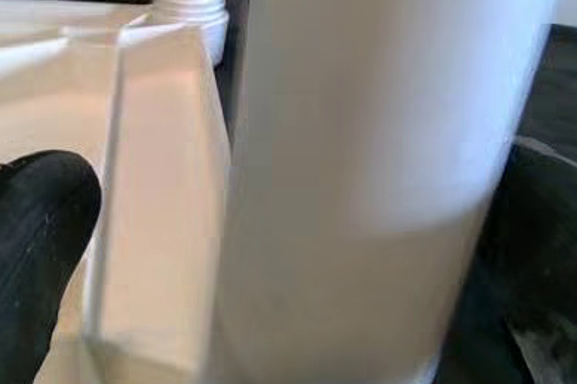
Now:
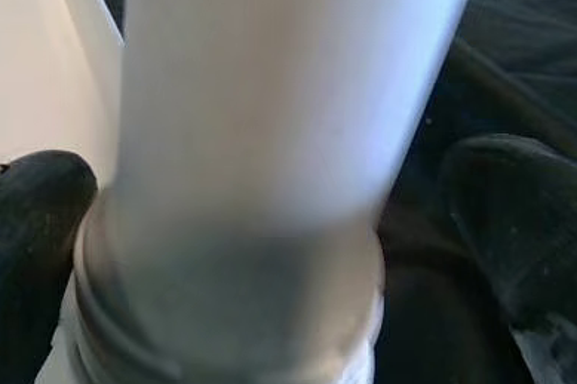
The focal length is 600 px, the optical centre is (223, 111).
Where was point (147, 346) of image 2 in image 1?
out of view
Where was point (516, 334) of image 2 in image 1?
on the gripper
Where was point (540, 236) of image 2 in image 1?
on the gripper
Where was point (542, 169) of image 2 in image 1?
on the gripper
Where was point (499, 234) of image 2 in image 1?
on the gripper
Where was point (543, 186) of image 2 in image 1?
on the gripper
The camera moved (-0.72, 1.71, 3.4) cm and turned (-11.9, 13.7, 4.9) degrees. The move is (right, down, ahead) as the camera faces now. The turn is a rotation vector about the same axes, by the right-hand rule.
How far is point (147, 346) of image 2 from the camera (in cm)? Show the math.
Match in image 1: out of view, so can't triangulate
Depth: about 7.6 cm
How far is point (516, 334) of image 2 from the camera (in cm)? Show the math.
Match in image 1: it moves with the camera, so can't triangulate
Depth: about 7.8 cm
